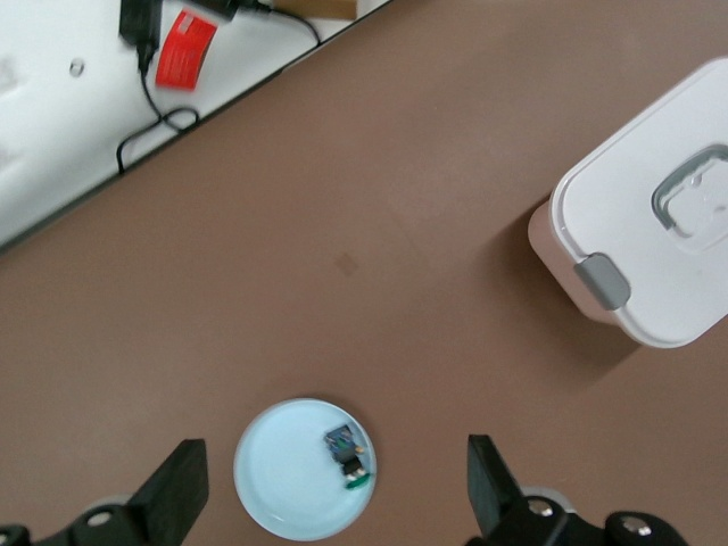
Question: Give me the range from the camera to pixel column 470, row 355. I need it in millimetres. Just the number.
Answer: 622

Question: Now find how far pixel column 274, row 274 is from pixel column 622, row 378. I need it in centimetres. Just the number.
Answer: 52.0

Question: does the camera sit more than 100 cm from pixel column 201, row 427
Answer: no

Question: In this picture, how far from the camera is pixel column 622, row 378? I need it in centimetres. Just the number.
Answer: 63.1

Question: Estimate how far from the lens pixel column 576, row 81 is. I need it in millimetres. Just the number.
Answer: 659

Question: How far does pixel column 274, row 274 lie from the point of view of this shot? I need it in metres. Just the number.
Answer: 0.615

